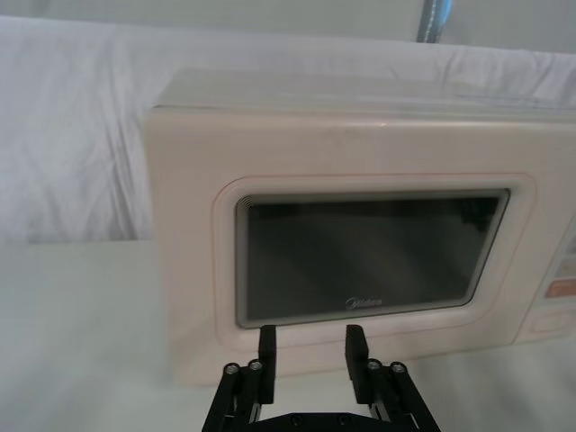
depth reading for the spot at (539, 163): 27.9 centimeters.
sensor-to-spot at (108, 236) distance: 61.2 centimeters.
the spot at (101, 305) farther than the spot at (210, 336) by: 13.6 centimeters.
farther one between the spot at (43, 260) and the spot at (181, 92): The spot at (43, 260).
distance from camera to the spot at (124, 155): 55.8 centimeters.
